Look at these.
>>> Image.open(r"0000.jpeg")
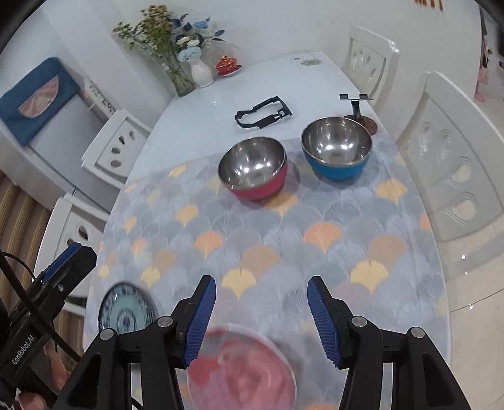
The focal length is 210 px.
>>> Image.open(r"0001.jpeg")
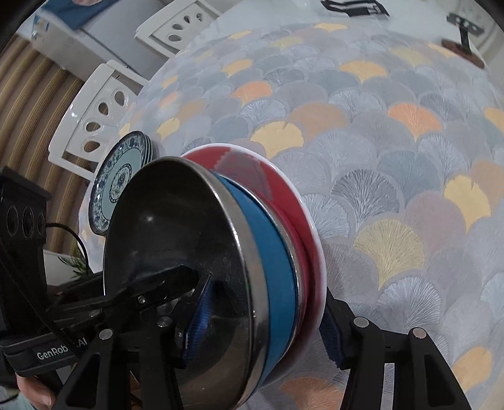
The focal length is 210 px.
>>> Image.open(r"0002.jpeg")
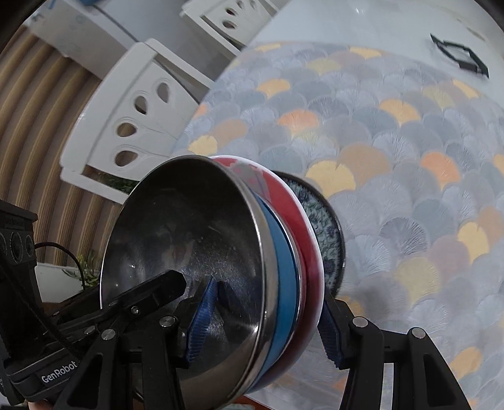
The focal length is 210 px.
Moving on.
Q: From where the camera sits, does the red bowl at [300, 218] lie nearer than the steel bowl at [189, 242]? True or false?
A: true
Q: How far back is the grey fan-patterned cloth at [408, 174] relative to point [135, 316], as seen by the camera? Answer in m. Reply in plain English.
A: In this image, the grey fan-patterned cloth at [408, 174] is behind point [135, 316] by roughly 0.091 metres.
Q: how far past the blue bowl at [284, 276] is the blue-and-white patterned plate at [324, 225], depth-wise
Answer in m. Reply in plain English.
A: Compared with the blue bowl at [284, 276], the blue-and-white patterned plate at [324, 225] is farther from the lens by 0.108 metres.
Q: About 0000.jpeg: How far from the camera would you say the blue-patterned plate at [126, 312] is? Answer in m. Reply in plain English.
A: The blue-patterned plate at [126, 312] sits 0.310 metres from the camera.
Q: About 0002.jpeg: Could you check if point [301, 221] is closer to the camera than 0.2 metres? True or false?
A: true
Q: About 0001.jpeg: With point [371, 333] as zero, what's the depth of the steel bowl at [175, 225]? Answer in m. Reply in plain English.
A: The steel bowl at [175, 225] sits deeper in the scene than point [371, 333], by 0.062 metres.
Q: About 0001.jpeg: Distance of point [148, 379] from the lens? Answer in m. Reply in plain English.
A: Point [148, 379] sits 0.039 metres from the camera.
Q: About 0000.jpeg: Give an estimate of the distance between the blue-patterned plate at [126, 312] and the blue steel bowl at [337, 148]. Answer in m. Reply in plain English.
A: The 3D distance between the blue-patterned plate at [126, 312] and the blue steel bowl at [337, 148] comes to 0.499 metres.
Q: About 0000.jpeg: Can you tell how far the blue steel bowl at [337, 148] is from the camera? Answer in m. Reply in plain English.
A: The estimated depth of the blue steel bowl at [337, 148] from the camera is 0.336 metres.
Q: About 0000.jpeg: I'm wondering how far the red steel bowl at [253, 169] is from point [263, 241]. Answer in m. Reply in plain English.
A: A string stretched from point [263, 241] to the red steel bowl at [253, 169] would measure 0.138 metres.
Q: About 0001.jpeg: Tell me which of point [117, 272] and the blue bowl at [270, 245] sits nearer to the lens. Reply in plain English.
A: Between point [117, 272] and the blue bowl at [270, 245], the lens is nearest to the blue bowl at [270, 245].
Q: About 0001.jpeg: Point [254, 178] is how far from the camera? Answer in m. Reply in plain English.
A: From the lens, point [254, 178] is about 0.105 metres away.
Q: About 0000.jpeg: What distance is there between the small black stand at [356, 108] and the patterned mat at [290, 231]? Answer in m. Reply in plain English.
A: In the real scene, the small black stand at [356, 108] and the patterned mat at [290, 231] are separated by 0.311 metres, point to point.
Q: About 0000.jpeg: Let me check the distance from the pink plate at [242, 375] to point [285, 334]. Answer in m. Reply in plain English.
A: The vector from the pink plate at [242, 375] to point [285, 334] has a length of 0.082 metres.
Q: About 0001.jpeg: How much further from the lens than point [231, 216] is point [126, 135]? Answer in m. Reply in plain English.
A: The difference in camera distance, point [126, 135] minus point [231, 216], is 0.238 metres.
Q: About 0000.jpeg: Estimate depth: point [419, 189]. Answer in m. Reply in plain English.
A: The camera sees point [419, 189] at a depth of 0.327 metres.
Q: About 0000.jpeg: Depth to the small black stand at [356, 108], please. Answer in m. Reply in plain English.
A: The distance between the lens and the small black stand at [356, 108] is 0.376 metres.
